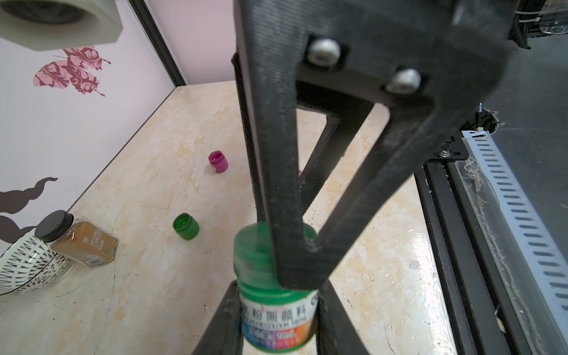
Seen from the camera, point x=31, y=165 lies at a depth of 17 in.
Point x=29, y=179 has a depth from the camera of 17 in.
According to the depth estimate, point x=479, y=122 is 16 in from the camera.
